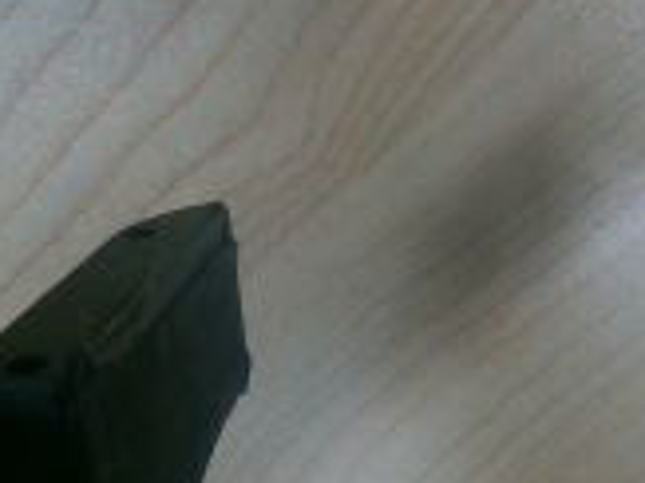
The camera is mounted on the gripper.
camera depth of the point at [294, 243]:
6.0in.
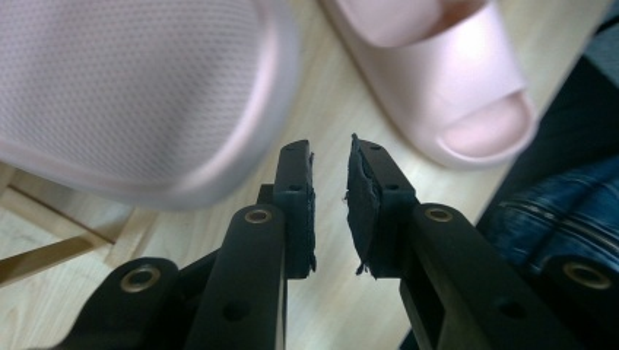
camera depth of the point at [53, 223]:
11.9in.
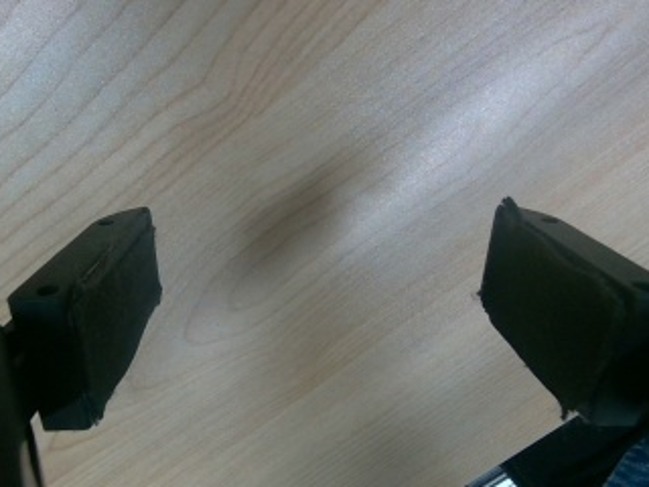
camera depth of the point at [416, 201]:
6.0in.
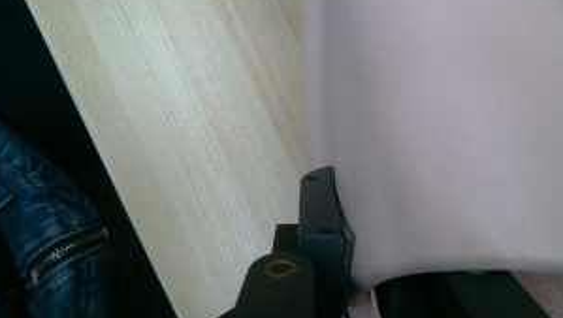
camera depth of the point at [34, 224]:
10.5in.
